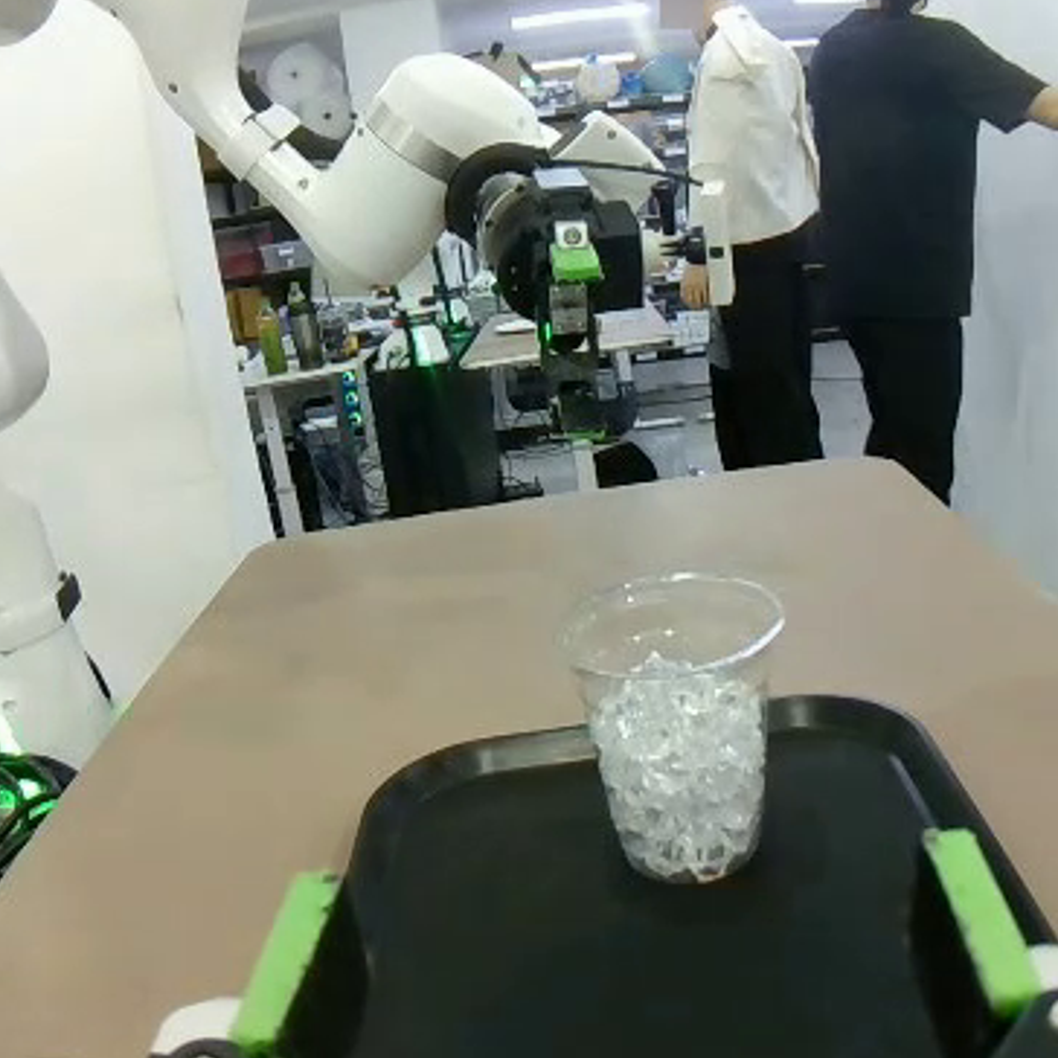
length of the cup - 4.8 in
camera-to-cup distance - 14.7 in
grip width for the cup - 2.6 in
